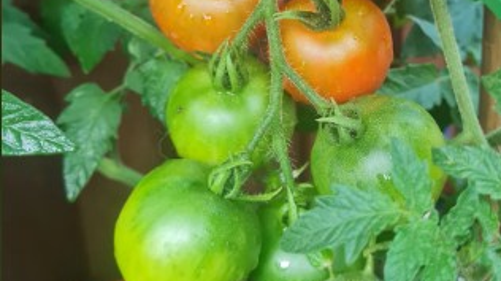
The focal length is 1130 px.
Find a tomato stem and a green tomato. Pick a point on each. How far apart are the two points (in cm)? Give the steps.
Tomato stem: at (454, 59), depth ≈ 47.9 cm
Green tomato: at (184, 238), depth ≈ 46.4 cm
Gap in the image plane ≈ 13.4 cm
Depth gap = 47.9 − 46.4 = 1.5 cm
Straight-line distance = √(gap in the image plane² + depth gap²) = √(13.4² + 1.5²) = 13.5 cm
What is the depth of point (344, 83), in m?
0.485
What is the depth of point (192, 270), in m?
0.467
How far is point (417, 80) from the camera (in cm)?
61.6
